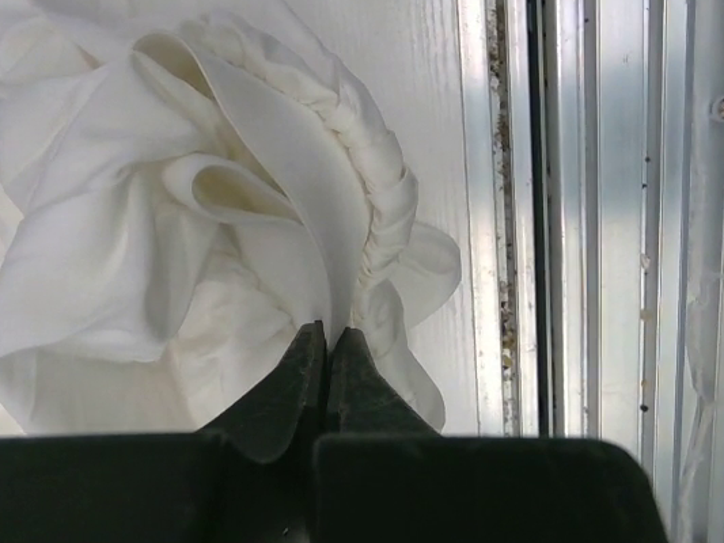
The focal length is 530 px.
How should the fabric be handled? Grip it gently by an edge and keep it away from the dirty metal tracks.
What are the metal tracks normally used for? They normally guide sliding panels, such as windows or doors.
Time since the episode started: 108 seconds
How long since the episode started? 108 seconds
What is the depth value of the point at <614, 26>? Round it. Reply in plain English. In this image, the depth of the point at <614, 26> is roughly 0.23 m.
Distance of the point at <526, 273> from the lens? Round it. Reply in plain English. From where the picture was taken, the point at <526, 273> is about 0.25 m away.
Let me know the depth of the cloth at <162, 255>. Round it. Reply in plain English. From the look of it, the cloth at <162, 255> is 0.17 m from the camera.
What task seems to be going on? The gripper seems to be grasping a piece of white fabric.
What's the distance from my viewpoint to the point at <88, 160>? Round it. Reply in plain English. The photo places the point at <88, 160> at a depth of 0.16 m.
